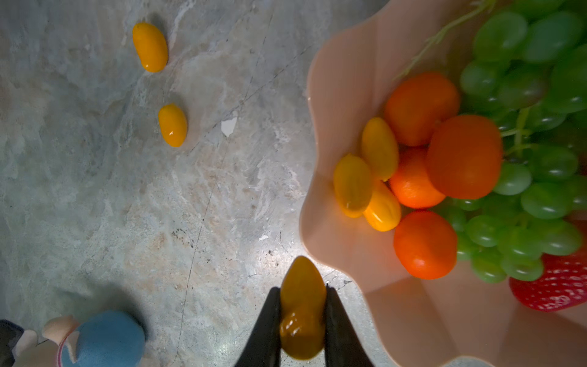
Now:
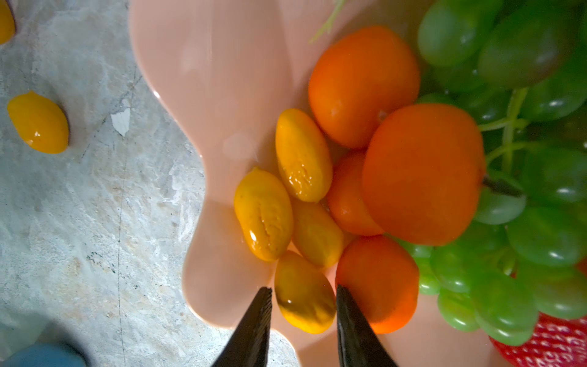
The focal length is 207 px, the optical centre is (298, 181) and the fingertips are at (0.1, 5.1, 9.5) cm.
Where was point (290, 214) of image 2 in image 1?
[370, 186]
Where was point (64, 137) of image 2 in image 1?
[183, 136]
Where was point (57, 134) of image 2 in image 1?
[180, 133]
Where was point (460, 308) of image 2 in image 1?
[489, 264]
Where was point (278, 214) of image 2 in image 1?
[363, 185]
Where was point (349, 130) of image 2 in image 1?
[413, 133]
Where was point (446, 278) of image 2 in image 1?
[477, 235]
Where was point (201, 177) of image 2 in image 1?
[282, 169]
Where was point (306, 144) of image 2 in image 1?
[386, 140]
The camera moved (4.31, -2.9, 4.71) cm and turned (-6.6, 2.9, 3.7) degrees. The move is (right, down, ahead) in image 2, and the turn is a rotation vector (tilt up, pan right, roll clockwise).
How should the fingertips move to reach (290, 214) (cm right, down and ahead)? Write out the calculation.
In image 1: (370, 186)
Lens distortion: small
Without the rotation = (370, 186) rotated by (6.6, -2.9, -3.7) degrees = (358, 158)
Parallax in x = 358 - 290 = 68 px
Pixels from centre = 358 - 298 = 60 px
Depth = (focal length · move right - pixels from centre · move ahead) / parallax = (207 · 4.31 - 60 · 4.71) / 68 = (892.17 - 282.6) / 68 = 609.57 / 68 = 9.0 cm
Right of the camera = (x - centre x) · depth / focal length = (290 - 298) · 9.0 / 207 = -0.3 cm
Down from the camera = (y - centre y) · depth / focal length = (214 - 181) · 9.0 / 207 = 1.4 cm
Offset = (right, down, depth) - fingertips = (-0.3, 1.4, 9.0) - (0.1, 5.1, 9.5) = (-0.4, -3.7, -0.5) cm
Between the fingers? no
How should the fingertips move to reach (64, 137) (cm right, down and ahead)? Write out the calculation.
In image 1: (183, 136)
Lens distortion: small
Without the rotation = (183, 136) rotated by (6.6, -2.9, -3.7) degrees = (161, 117)
Parallax in x = 161 - 64 = 97 px
Pixels from centre = 161 - 298 = -137 px
Depth = (focal length · move right - pixels from centre · move ahead) / parallax = (207 · 4.31 - (-137) · 4.71) / 97 = (892.17 - (-645.27)) / 97 = 1537.44 / 97 = 15.8 cm
Right of the camera ≈ -18.0 cm
Down from the camera ≈ -3.2 cm
Offset = (right, down, depth) - fingertips = (-18.0, -3.2, 15.8) - (0.1, 5.1, 9.5) = (-18.1, -8.3, 6.3) cm
Between the fingers? no
